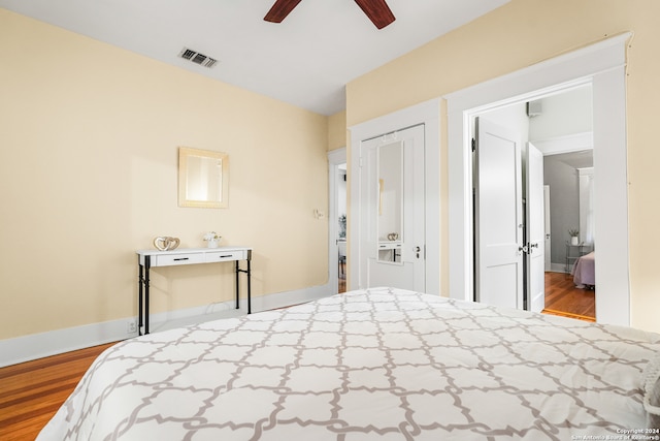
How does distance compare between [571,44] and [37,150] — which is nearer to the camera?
[571,44]

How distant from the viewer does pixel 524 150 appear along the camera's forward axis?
396 centimetres

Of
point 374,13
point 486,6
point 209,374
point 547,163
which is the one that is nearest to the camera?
point 209,374

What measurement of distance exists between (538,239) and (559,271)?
4659 millimetres

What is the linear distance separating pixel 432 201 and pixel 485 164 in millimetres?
638

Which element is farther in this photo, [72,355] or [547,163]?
[547,163]

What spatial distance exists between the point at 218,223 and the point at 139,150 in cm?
114

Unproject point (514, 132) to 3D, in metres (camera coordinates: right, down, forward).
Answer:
(2.06, -0.98, 3.43)

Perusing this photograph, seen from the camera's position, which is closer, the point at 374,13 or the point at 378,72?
the point at 374,13

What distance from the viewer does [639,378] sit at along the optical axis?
32.7 inches

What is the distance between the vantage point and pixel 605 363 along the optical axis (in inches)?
37.4

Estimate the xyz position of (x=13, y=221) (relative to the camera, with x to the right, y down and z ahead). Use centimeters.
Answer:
(-268, 1, 259)

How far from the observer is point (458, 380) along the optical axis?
2.80ft

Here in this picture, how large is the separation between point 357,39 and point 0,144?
3213 millimetres

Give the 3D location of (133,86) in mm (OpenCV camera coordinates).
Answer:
(-2051, -1400, 3191)

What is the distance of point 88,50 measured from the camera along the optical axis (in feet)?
9.61

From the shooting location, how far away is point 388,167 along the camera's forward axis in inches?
131

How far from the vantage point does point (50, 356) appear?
268cm

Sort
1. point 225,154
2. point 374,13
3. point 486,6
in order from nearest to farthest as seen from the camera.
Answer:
point 374,13 → point 486,6 → point 225,154

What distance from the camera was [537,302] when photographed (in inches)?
144

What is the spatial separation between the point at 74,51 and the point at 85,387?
3257 mm

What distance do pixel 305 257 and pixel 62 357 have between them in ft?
9.40

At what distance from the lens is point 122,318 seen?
3086mm
